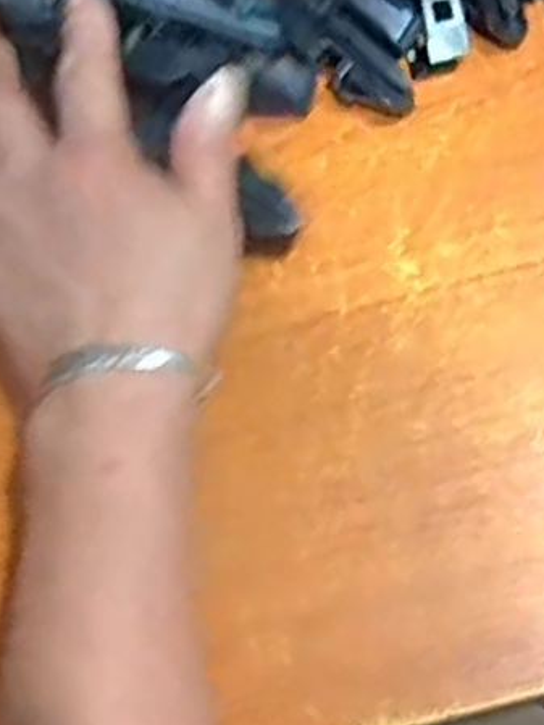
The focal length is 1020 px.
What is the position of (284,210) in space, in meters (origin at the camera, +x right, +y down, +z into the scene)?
(0.005, -0.057, 0.401)

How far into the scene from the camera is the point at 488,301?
399 millimetres

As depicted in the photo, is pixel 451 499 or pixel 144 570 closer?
pixel 144 570

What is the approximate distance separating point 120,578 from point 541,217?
0.726 feet

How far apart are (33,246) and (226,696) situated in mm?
170

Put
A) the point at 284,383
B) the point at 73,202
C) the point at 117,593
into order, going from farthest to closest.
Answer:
the point at 284,383
the point at 73,202
the point at 117,593

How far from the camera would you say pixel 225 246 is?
356 mm

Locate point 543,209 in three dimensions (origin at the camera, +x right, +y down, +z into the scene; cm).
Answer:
(10.8, -6.0, 41.1)

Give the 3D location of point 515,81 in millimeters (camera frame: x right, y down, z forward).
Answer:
(101, -115, 434)

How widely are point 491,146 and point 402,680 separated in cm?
21.7

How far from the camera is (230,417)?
1.275 feet

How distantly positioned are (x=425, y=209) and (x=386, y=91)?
5.0cm

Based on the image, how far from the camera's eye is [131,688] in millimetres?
291

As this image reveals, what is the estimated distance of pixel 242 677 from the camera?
356 millimetres

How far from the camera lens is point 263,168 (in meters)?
0.42

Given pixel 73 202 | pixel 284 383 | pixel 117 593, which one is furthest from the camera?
pixel 284 383

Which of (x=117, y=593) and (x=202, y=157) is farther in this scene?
(x=202, y=157)

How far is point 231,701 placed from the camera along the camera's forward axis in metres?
0.35

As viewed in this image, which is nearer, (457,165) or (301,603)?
(301,603)

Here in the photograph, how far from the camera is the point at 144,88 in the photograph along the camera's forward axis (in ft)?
1.36

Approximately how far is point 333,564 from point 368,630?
27mm

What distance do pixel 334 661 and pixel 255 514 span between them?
61 millimetres

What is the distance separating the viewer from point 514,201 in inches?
16.25
